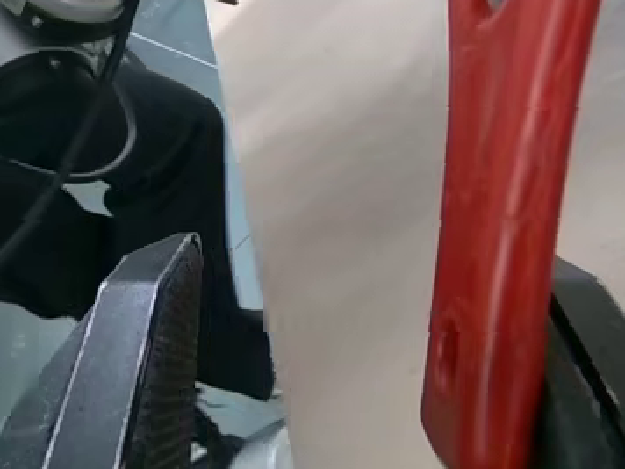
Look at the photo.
Which is nearer to the camera, would you say: the spot at pixel 622,71 or the spot at pixel 580,389?
(1) the spot at pixel 580,389
(2) the spot at pixel 622,71
(1) the spot at pixel 580,389
How far away from the viewer does the spot at pixel 367,90 sit?
(1) 294 millimetres
(2) 41 millimetres
(3) 152 millimetres
(4) 79 millimetres
(1) 294 millimetres
what depth is the spot at pixel 178,299 at
(1) 123 millimetres
(2) 81 millimetres
(2) 81 millimetres
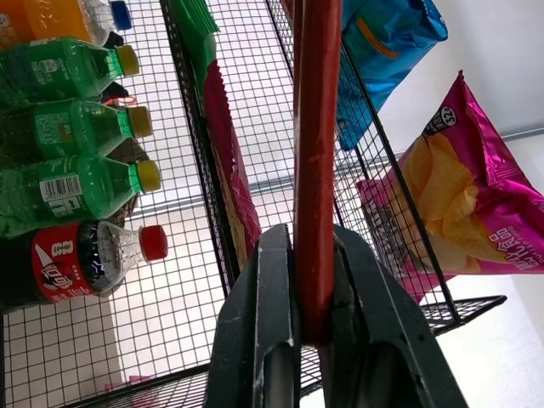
Which is nearer to the camera, would you say: the spot at pixel 319,325 or the spot at pixel 76,14?
(1) the spot at pixel 76,14
(2) the spot at pixel 319,325
(2) the spot at pixel 319,325
How far away from the viewer does the spot at pixel 79,121 sit?
(1) 293 millimetres
(2) 93 millimetres
(3) 166 millimetres
(1) 293 millimetres
what depth is the spot at pixel 501,172 at
(1) 181 millimetres
(2) 92 millimetres
(1) 181 millimetres
